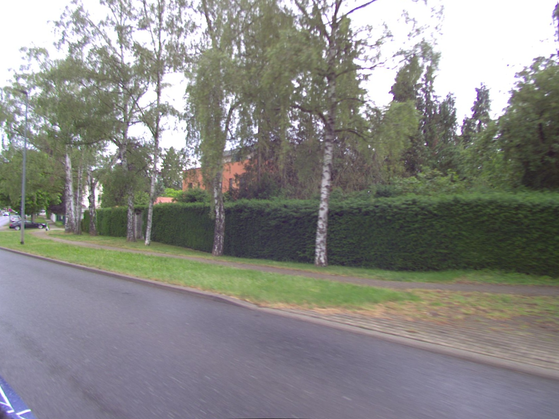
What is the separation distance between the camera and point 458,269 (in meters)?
11.5

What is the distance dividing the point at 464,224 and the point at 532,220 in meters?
1.77

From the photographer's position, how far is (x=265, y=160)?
2491cm

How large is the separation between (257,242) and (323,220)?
13.4ft

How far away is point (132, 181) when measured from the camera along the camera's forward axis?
2117 centimetres

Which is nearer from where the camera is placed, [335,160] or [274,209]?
[335,160]

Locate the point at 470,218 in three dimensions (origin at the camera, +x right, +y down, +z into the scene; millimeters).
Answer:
(6129, 277, 11354)

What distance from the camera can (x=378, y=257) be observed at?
13.2 m

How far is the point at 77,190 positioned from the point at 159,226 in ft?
67.7

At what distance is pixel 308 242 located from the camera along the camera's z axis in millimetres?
15041

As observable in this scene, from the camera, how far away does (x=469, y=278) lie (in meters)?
9.73

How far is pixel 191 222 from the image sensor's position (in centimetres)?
2090

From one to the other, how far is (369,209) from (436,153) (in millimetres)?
21764

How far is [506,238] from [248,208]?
35.7ft

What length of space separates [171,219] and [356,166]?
12246mm

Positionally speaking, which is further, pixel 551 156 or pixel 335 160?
pixel 551 156

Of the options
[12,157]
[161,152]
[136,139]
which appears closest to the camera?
[161,152]

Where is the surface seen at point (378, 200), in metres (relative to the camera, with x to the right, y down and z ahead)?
(3.86, -0.34, 13.78)

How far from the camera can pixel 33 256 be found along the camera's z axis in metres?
14.0

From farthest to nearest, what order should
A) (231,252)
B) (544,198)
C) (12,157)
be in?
(12,157) → (231,252) → (544,198)

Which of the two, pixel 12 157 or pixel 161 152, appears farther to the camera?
pixel 12 157

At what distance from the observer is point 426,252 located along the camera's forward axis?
40.3 feet

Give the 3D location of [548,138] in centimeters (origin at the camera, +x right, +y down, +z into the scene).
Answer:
(982, -253, 1297)
